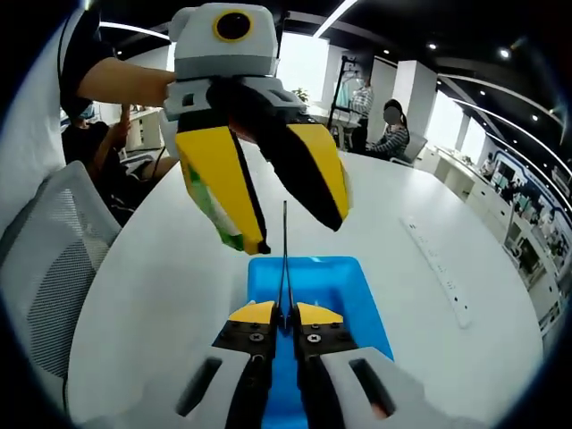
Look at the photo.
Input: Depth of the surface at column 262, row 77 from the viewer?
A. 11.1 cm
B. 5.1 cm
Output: A.
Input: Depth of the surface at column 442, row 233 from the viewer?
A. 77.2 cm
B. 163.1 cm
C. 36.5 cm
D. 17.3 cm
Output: C.
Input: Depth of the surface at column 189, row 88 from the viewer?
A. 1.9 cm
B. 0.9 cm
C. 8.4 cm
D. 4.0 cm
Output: C.
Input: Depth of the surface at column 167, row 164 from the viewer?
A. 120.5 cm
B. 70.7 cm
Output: B.
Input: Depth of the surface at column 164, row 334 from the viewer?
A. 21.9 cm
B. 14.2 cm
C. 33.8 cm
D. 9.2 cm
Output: B.
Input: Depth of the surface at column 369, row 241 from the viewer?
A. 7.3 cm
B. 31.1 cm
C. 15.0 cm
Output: B.
